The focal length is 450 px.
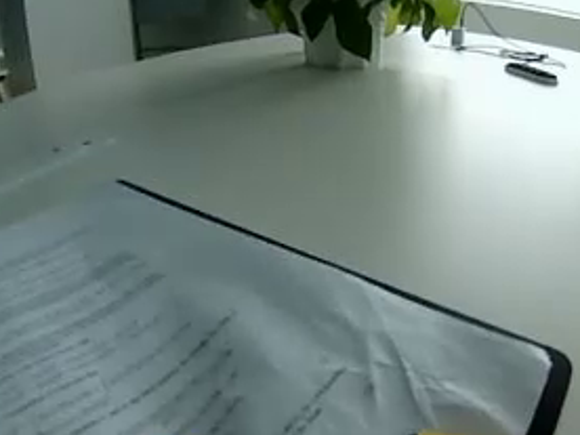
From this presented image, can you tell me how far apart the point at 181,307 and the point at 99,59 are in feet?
9.401

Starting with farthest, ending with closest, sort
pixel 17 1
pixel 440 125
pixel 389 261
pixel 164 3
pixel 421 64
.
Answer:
pixel 164 3, pixel 17 1, pixel 421 64, pixel 440 125, pixel 389 261

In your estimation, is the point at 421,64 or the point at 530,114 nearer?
the point at 530,114

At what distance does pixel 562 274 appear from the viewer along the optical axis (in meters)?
0.196

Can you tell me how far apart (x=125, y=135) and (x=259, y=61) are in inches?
17.49

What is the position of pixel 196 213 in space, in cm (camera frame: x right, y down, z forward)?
(-5.9, -0.3, 27.6)

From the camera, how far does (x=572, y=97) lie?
0.576 metres

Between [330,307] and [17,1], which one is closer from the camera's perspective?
[330,307]

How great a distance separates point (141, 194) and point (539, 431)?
0.867 feet

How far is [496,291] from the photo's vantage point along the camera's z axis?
19.0cm

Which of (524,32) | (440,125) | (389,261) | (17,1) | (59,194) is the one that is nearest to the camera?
(389,261)

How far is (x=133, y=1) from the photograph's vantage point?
3.176 metres

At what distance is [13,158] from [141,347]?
380mm

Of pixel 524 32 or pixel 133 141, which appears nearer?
pixel 133 141

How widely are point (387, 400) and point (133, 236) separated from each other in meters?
0.168

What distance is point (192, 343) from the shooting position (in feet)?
0.521

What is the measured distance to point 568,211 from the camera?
254 millimetres

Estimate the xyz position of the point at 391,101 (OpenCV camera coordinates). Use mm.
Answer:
(119, -138, 503)

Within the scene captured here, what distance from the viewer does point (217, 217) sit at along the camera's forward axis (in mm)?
266

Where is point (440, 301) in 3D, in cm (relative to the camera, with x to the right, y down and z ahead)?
(6.7, 3.7, 18.6)

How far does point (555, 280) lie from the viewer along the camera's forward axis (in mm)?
193

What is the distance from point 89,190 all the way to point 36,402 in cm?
20.8

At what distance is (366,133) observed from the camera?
1.300 ft
